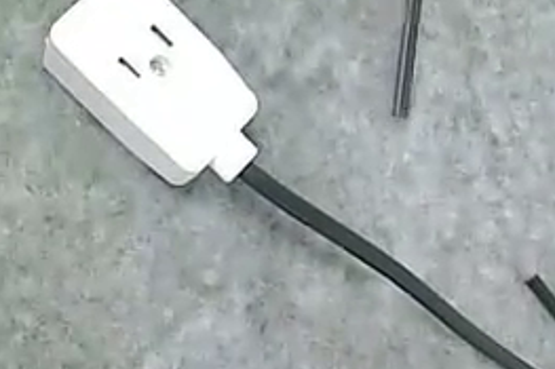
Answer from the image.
Length of the white two-prong plug seen at (125, 51), in m? No need to be exact.
0.06 m
the white two-prong plug seen at (125, 51) how wide
(in m) No need to be exact.
0.03 m
